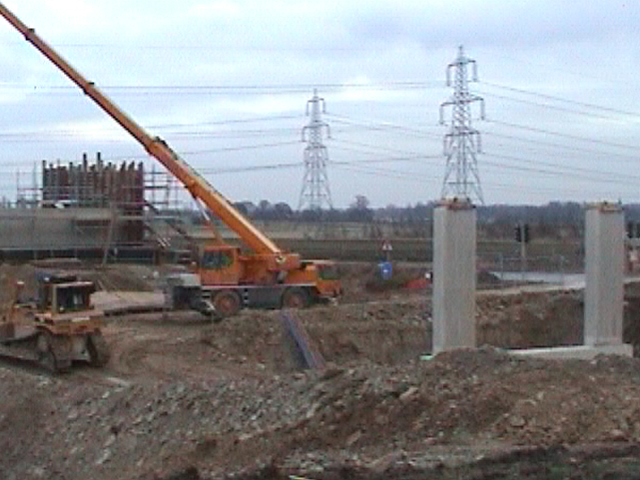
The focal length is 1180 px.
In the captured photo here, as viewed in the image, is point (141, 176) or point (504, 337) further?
point (141, 176)

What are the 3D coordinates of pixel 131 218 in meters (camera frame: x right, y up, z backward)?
(-8.21, 0.96, -51.27)

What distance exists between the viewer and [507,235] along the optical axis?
79989 mm

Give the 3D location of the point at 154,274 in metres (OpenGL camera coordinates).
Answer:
(-6.36, -1.34, -45.28)

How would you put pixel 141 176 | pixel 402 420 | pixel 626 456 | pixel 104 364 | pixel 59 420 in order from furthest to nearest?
pixel 141 176 > pixel 104 364 > pixel 59 420 > pixel 402 420 > pixel 626 456

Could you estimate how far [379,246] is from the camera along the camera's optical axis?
6452 centimetres

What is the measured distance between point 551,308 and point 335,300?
23.3 feet

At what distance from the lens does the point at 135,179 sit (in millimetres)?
53468

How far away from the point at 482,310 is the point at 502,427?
2234 centimetres

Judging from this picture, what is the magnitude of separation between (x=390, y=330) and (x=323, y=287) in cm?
243

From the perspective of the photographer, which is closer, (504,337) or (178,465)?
(178,465)

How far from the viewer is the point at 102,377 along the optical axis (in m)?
24.4

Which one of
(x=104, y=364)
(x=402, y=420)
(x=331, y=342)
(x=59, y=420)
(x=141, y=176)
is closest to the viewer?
(x=402, y=420)

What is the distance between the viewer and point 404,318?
34.3 meters

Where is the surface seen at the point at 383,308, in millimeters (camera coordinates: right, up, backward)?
(1870, -2016, -34568)

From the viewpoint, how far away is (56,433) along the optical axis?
774 inches

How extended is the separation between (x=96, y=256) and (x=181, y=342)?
22.8m

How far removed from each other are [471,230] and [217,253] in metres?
13.2

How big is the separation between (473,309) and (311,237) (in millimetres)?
54384

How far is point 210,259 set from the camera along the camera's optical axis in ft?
110

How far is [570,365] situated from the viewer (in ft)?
56.5

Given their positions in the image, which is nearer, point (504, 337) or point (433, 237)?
point (433, 237)

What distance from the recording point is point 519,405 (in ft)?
46.9
